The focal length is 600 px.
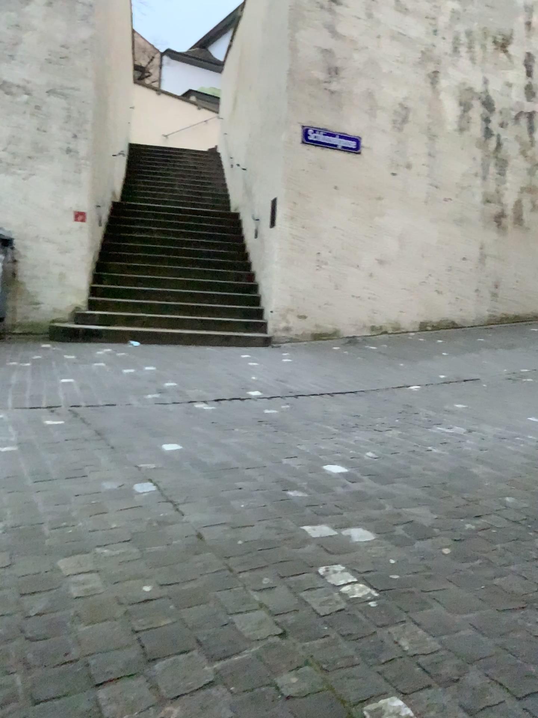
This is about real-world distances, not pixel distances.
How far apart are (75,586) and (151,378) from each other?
343 cm

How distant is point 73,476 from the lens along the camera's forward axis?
2.31 metres

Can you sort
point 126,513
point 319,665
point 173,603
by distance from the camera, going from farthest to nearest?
point 126,513
point 173,603
point 319,665

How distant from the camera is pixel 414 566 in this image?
171cm

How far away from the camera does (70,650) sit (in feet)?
4.06

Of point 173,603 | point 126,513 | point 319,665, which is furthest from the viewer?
point 126,513

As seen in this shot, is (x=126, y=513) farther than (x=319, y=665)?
Yes

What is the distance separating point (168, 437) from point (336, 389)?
1.87m

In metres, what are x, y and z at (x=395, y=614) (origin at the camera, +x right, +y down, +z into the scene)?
(0.31, 0.64, 1.45)

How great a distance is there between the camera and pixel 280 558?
67.1 inches

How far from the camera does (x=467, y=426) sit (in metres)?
3.52

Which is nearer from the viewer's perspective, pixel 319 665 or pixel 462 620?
pixel 319 665

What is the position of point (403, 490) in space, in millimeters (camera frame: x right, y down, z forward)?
(532, 548, 2342)

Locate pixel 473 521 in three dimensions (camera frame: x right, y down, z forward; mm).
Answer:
(710, 589, 2062)

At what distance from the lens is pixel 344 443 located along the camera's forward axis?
9.93 feet

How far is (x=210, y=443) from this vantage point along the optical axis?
9.58 feet

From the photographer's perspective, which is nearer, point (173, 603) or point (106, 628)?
point (106, 628)

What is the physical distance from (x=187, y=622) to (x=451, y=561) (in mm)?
825

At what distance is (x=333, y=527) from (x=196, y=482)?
0.61m

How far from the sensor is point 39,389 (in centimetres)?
423

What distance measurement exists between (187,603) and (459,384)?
3.95 m

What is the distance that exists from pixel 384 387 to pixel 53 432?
104 inches

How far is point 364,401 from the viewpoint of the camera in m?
4.17
